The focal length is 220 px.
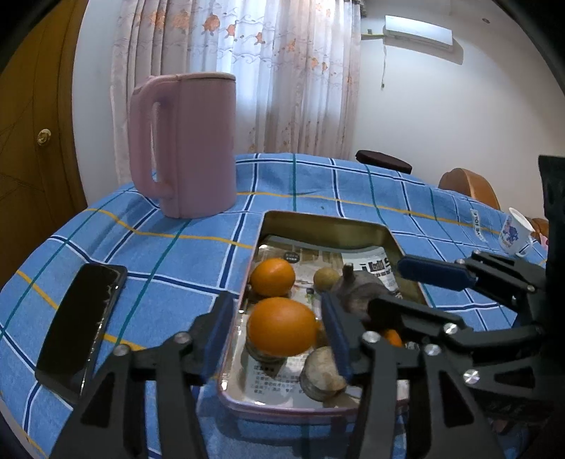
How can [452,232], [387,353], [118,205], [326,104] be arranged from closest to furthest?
[387,353] < [118,205] < [452,232] < [326,104]

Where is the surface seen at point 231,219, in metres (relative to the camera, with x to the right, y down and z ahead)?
(-0.064, -0.032, 0.306)

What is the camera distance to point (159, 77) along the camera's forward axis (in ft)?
0.555

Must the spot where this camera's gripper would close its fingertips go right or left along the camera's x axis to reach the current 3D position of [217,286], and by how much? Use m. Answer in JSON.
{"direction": "left", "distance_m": 0.056}

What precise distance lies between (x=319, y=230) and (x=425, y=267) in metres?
0.141

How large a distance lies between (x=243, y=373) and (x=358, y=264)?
175 mm

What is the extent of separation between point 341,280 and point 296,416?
0.345 feet

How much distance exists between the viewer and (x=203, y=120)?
0.793 ft

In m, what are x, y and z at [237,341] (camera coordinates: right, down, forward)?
(-0.030, 0.077, 0.152)

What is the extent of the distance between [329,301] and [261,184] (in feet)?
1.089

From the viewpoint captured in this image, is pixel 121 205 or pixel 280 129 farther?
pixel 280 129

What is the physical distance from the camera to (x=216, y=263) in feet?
0.741

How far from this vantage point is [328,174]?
15.60 inches

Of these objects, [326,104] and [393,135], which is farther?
[393,135]

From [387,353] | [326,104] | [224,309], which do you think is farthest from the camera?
[326,104]

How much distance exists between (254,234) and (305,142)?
5.058 ft

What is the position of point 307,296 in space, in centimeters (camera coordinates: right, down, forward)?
(2.9, 5.2, 20.0)

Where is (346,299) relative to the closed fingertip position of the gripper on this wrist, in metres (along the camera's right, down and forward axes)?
(0.046, 0.004, 0.003)

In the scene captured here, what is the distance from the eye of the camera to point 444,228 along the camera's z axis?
0.347 m

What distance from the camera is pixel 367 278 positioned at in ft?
0.518

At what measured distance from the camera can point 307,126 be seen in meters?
1.519

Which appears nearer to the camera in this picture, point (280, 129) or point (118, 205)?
point (118, 205)

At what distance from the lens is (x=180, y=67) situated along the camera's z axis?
0.606 meters

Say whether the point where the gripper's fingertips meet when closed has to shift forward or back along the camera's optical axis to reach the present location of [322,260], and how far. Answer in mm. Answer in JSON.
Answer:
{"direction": "forward", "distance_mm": 115}

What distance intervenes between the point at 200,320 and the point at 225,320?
0.50 inches

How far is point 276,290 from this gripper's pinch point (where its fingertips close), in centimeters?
5.4

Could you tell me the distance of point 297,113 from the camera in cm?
134.9
